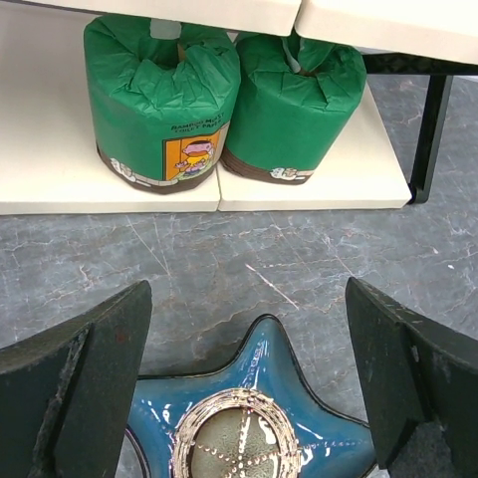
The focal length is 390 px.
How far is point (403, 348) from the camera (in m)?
0.093
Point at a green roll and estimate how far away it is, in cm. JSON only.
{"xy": [163, 92], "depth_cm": 26.7}
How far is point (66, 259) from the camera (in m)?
0.342
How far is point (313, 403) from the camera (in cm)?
31.6
